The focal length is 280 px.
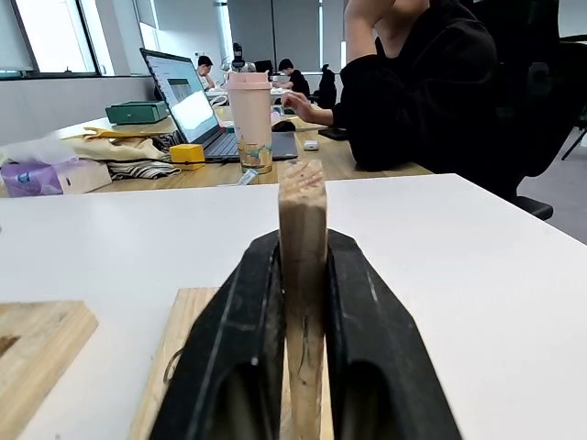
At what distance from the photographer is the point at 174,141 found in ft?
2.217

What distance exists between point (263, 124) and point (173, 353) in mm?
460

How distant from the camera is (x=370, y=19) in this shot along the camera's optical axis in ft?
1.782

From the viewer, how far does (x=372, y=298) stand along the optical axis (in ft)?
0.206

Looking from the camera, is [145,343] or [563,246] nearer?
[145,343]

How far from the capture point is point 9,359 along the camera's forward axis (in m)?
0.147

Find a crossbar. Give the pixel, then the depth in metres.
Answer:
[303, 207], 0.068 metres

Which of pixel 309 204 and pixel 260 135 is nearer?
pixel 309 204

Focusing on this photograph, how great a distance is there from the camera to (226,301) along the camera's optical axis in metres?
0.063

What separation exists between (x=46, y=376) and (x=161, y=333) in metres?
0.059

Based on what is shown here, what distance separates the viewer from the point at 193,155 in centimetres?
58.8

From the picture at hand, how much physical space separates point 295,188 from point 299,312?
3.5 cm

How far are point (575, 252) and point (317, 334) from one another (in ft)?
0.991

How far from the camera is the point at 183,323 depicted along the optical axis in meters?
0.176

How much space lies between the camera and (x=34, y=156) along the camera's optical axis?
425 millimetres

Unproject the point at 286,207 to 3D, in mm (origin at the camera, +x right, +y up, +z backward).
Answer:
(-3, 6, -69)

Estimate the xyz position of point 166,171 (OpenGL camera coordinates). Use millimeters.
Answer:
(-263, 118, -554)

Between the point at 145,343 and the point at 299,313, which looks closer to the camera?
the point at 299,313
